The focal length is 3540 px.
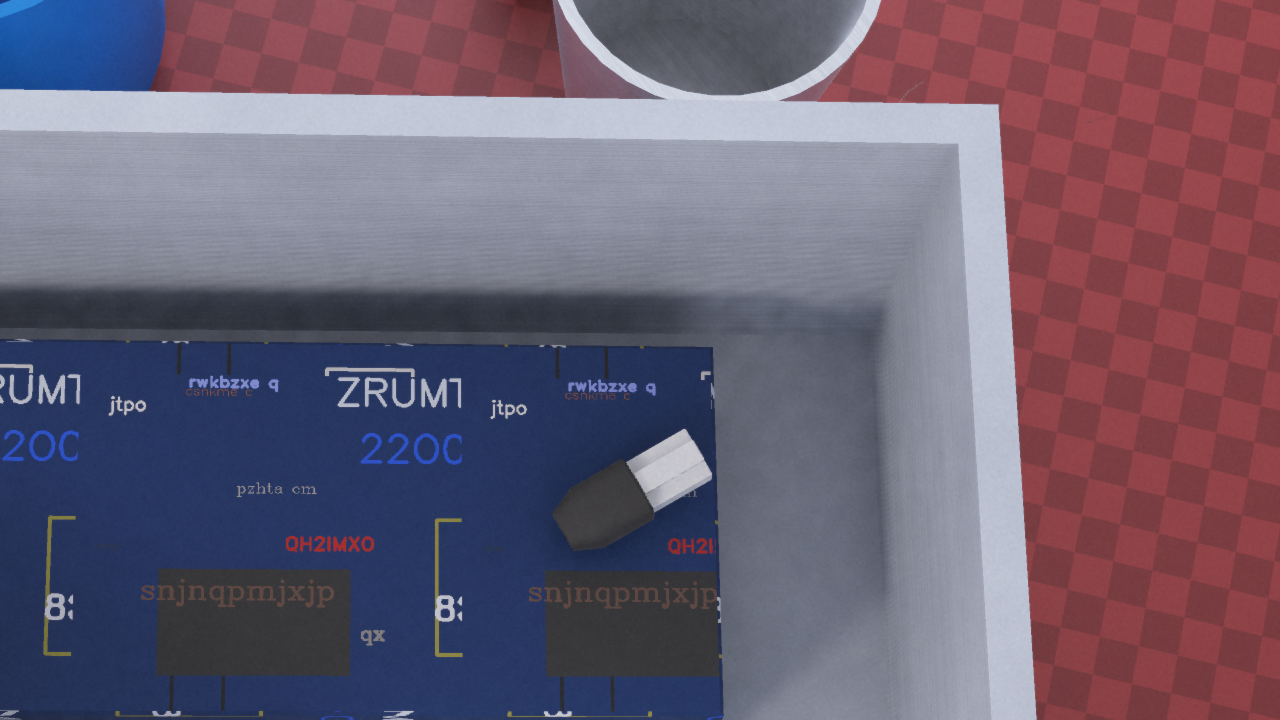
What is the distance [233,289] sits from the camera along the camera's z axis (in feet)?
2.604

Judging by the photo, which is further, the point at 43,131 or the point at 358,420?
the point at 358,420

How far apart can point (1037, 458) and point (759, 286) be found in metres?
0.083

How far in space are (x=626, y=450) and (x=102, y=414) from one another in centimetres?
11.4

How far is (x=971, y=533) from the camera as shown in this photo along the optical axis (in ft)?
2.315

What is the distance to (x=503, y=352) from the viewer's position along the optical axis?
0.781m

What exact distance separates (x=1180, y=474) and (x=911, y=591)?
0.303 feet

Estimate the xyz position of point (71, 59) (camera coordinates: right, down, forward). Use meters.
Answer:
(-0.125, -0.066, 0.778)

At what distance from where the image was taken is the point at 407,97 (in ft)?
2.347

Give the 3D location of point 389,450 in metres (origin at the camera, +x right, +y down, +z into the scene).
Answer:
(-0.055, 0.020, 0.771)

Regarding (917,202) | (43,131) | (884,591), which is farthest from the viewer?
(884,591)

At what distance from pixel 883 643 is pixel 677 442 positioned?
0.267ft

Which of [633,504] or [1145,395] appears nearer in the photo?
[633,504]

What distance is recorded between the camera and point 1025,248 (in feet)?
2.781

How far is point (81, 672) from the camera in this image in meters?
0.749

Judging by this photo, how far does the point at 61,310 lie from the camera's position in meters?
0.804

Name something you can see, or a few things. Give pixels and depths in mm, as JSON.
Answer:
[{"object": "plug", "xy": [630, 493], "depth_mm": 756}]

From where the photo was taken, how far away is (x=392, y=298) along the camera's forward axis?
31.56 inches
